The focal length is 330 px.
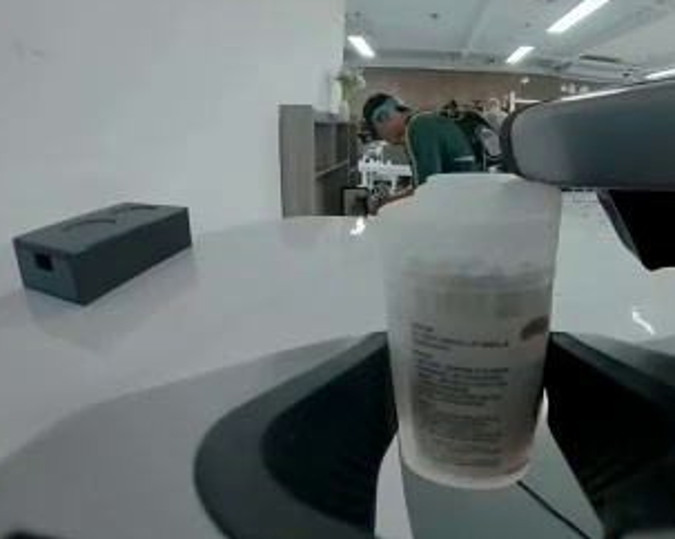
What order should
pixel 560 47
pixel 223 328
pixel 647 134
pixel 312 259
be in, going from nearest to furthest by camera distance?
1. pixel 647 134
2. pixel 223 328
3. pixel 312 259
4. pixel 560 47

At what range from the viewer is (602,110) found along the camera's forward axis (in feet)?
0.201

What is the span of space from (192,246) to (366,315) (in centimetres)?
39.0

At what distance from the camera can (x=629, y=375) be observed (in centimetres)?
5.3

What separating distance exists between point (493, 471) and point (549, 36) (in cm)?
416.6

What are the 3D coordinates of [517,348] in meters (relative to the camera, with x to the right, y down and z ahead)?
(0.039, 0.020, 0.070)

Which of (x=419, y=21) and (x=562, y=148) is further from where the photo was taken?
(x=419, y=21)

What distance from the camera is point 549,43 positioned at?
8.534ft

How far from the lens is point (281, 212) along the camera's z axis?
137.7 cm

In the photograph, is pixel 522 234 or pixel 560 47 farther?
pixel 560 47

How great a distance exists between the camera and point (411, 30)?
3.330m

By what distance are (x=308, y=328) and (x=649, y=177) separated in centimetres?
35.4

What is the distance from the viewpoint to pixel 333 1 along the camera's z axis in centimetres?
155.3

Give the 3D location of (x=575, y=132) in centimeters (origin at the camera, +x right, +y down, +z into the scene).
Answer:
(6.2, -3.5, 6.9)

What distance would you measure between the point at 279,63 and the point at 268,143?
1.007 ft

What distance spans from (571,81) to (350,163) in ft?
10.384

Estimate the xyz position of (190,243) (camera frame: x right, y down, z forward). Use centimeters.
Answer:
(-26.2, -3.7, 63.2)

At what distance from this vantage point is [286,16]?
1102 millimetres

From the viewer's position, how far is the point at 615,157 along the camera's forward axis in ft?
0.207

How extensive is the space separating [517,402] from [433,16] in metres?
4.397

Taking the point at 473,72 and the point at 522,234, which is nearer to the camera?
the point at 522,234

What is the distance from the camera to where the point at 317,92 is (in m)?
1.574

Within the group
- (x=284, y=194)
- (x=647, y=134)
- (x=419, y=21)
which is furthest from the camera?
(x=419, y=21)
